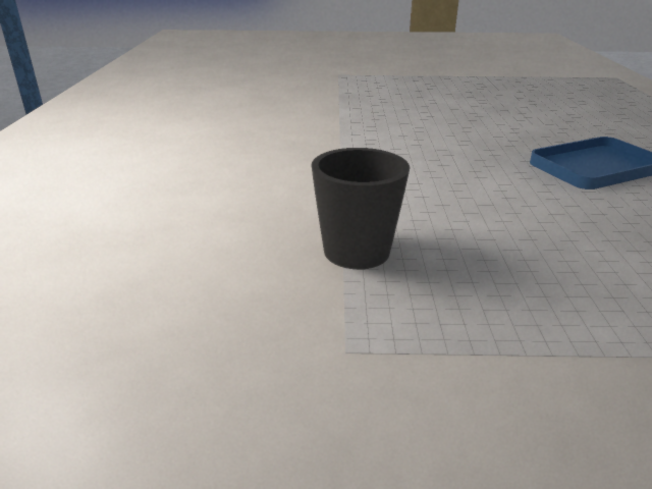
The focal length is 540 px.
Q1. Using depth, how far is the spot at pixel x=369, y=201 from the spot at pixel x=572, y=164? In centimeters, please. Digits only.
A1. 28

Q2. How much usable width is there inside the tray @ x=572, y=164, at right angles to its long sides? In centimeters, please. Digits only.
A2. 7

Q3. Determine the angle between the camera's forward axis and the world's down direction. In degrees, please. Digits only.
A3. 59

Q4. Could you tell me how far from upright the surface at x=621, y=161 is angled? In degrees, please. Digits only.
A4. 90

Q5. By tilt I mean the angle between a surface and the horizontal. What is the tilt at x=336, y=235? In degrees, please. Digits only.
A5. 82

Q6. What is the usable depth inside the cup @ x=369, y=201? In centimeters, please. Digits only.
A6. 6

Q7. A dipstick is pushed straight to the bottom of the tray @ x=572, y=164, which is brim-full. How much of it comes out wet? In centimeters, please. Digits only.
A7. 1

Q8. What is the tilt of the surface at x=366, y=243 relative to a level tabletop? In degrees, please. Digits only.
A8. 82

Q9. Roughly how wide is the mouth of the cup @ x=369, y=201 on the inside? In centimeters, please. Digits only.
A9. 5

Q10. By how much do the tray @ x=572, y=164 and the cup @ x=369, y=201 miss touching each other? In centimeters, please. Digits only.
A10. 19

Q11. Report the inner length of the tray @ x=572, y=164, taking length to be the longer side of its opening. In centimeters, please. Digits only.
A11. 10

